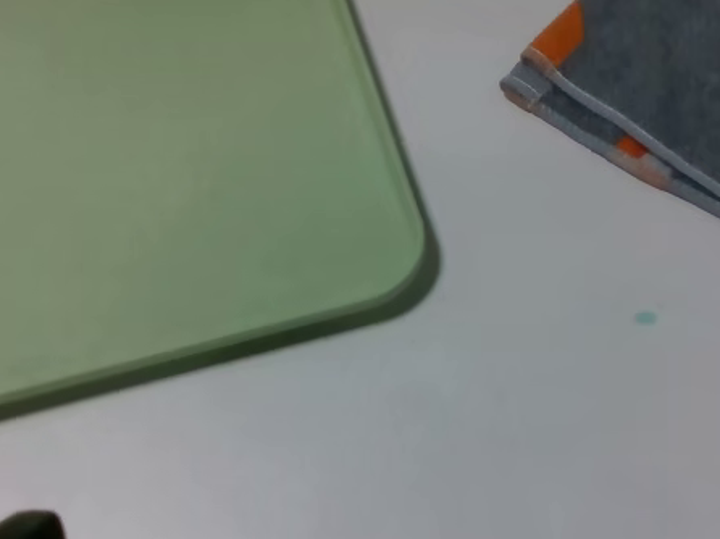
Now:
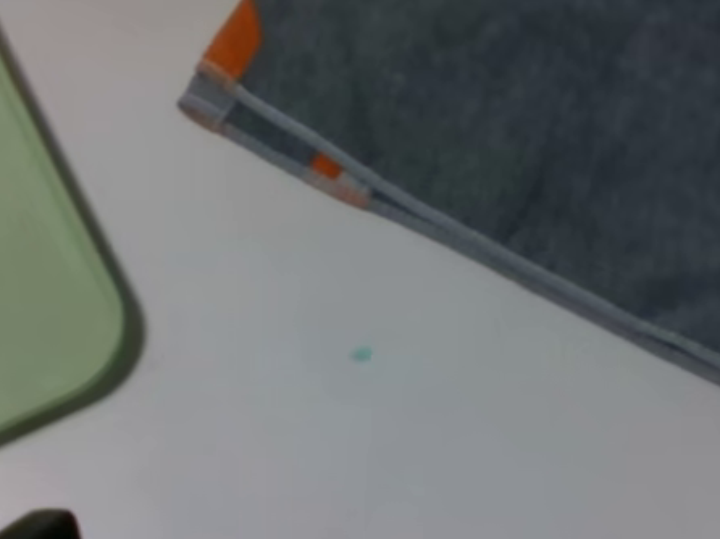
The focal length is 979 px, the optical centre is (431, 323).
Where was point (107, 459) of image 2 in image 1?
[388, 371]
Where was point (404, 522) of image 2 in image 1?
[671, 479]
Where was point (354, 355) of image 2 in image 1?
[636, 317]
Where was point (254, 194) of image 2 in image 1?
[557, 168]
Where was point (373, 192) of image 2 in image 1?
[675, 174]
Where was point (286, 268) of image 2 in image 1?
[579, 233]
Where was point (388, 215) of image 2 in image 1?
[687, 196]
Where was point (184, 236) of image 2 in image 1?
[488, 196]
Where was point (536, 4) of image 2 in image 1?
out of view
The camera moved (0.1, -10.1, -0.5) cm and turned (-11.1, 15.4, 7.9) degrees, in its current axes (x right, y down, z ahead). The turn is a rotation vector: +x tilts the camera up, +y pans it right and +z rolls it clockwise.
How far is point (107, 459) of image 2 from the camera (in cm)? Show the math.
Match in image 1: (388, 371)
Lens distortion: small
Corrected for the turn = (388, 371) rotated by (11.1, -15.4, -7.9) degrees = (107, 202)
Parallax in y = 202 - 459 = -257 px
Pixels from centre = 202 - 323 = -121 px
Depth = (focal length * move down - pixels from centre * move ahead) / parallax = (979 * (-10.1) - (-121) * (-0.5)) / (-257) = (-9887.9 - 60.5) / (-257) = -9948.4 / (-257) = 38.7 cm
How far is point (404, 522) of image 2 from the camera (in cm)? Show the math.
Match in image 1: (671, 479)
Lens distortion: small
Corrected for the turn = (671, 479) rotated by (11.1, -15.4, -7.9) degrees = (408, 271)
Parallax in y = 271 - 522 = -251 px
Pixels from centre = 271 - 323 = -52 px
Depth = (focal length * move down - pixels from centre * move ahead) / parallax = (979 * (-10.1) - (-52) * (-0.5)) / (-251) = (-9887.9 - 26) / (-251) = -9913.9 / (-251) = 39.5 cm
